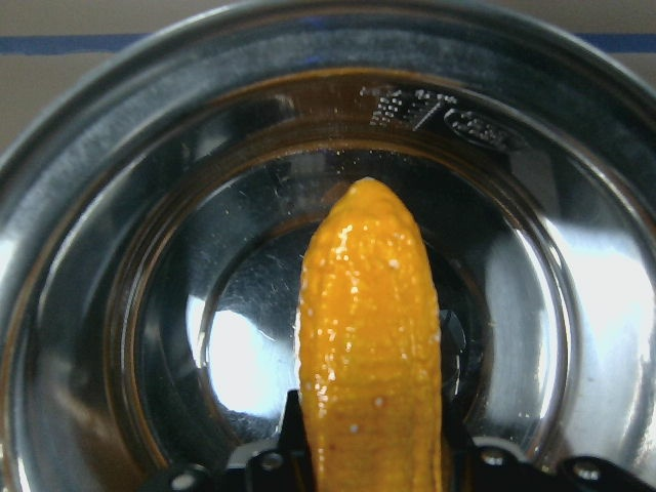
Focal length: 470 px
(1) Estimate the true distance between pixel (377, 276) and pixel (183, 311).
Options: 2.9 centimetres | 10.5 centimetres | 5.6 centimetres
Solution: 10.5 centimetres
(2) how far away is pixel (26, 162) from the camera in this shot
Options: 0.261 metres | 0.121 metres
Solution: 0.121 metres
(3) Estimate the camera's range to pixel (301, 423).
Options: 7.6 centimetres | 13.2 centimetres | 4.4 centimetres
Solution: 13.2 centimetres
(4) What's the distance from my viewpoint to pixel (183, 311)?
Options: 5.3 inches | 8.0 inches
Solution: 8.0 inches
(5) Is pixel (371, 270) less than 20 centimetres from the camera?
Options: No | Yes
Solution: Yes
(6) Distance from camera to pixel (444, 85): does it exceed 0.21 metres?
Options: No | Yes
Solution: No
